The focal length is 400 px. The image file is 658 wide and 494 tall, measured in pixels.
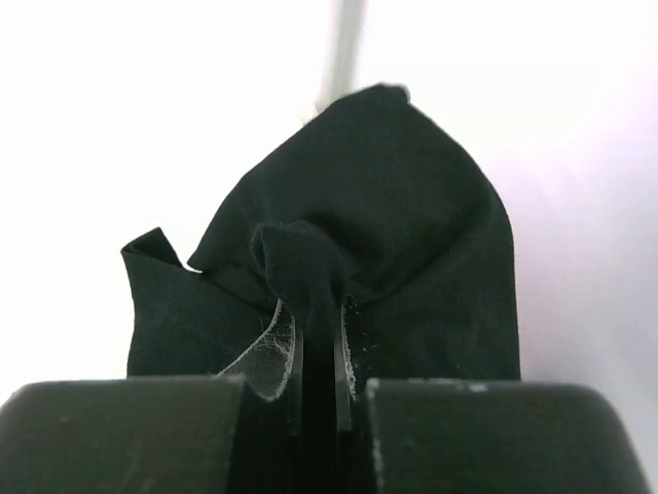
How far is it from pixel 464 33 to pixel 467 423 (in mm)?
356

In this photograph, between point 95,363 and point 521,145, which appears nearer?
point 521,145

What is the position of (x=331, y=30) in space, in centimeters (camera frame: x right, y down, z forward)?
(0.6, -28.0, 51.4)

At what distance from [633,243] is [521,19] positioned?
0.522 ft

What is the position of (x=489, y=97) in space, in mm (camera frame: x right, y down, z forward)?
(126, -116, 309)

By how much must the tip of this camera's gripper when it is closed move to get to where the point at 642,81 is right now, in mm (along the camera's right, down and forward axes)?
(161, -104, 52)

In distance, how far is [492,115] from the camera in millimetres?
311

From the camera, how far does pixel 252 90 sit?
0.564 meters

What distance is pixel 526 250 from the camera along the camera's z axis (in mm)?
312

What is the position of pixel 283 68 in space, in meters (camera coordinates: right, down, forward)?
(-0.060, -0.245, 0.546)

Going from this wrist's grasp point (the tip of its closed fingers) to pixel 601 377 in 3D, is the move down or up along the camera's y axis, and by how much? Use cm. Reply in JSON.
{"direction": "down", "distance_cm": 6.7}

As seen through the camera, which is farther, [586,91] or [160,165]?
[160,165]

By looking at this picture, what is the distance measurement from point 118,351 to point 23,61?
33.1 cm

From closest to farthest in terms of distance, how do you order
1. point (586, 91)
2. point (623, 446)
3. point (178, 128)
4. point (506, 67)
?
1. point (623, 446)
2. point (586, 91)
3. point (506, 67)
4. point (178, 128)

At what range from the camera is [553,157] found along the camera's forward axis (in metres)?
0.265

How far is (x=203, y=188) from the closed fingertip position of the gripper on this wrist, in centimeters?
43.0

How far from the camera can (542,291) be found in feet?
1.004

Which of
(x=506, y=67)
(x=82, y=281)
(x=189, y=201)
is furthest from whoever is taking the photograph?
(x=189, y=201)

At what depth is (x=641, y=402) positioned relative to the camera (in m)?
0.247

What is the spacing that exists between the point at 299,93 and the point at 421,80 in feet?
0.810

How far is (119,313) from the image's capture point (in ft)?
1.486

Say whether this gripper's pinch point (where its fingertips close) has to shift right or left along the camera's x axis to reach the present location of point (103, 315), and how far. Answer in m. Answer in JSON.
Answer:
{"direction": "left", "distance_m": 0.251}

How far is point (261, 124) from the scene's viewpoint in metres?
0.593

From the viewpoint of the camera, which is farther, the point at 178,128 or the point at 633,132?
the point at 178,128

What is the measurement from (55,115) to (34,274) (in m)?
0.200

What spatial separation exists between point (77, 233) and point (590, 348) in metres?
0.543

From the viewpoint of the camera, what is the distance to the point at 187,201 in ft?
1.721
